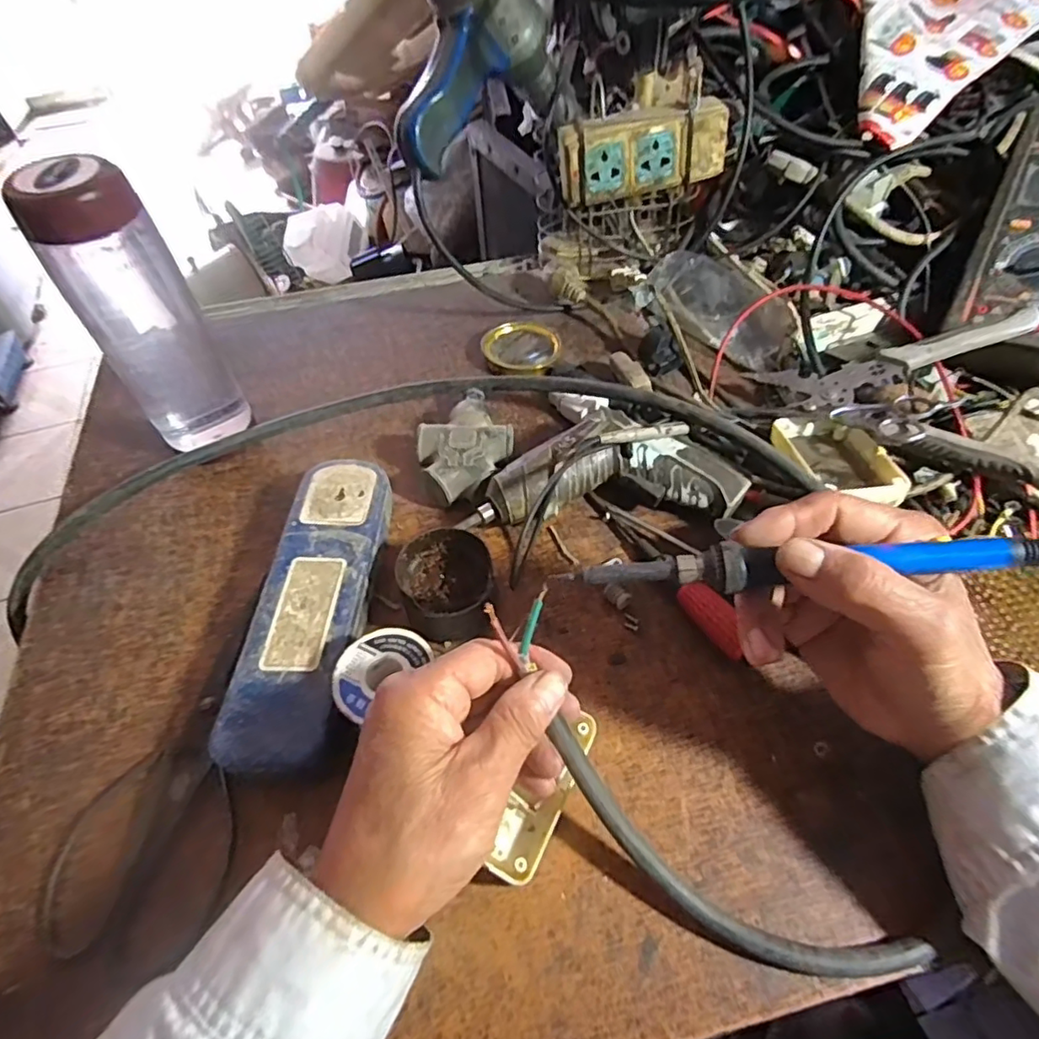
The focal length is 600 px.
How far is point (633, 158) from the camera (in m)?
0.472
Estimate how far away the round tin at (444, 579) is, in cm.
36.5
